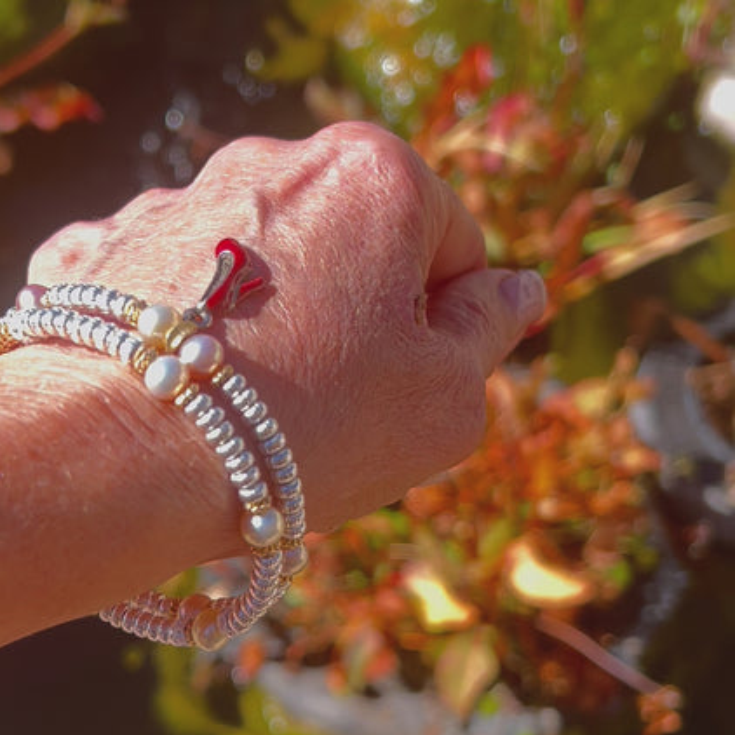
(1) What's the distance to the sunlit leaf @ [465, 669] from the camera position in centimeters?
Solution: Somewhere near 70.0 cm.
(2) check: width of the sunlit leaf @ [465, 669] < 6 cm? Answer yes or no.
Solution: yes
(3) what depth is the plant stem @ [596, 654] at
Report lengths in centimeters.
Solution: The depth is 73.8 cm.
